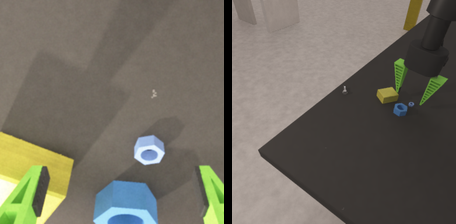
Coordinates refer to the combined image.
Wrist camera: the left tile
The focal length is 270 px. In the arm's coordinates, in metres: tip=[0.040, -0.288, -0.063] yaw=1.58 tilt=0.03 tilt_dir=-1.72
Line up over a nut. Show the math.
Nut: pixel (149, 154)
Where the gripper would land: (122, 141)
Error right in the image ≈ 0.014 m
Error up in the image ≈ -0.006 m
Image right, in the arm's axes = (cos(yaw), sin(yaw)) = (cos(1.58), sin(1.58)) = (-0.009, 1.000)
Image up, in the arm's axes = (-sin(yaw), cos(yaw)) = (-1.000, -0.009)
Move = error right × image right + error up × image up = 0.014 × (-0.009, 1.000) + (-0.006) × (-1.000, -0.009) = (0.006, 0.014) m
Goal = tip + move = (0.040, -0.288) + (0.006, 0.014) = (0.046, -0.274) m
Distance to move = √(0.006² + 0.014²) = 0.015 m
Lined up before moving (within 0.02 m)? 0.015 < 0.02, so yes
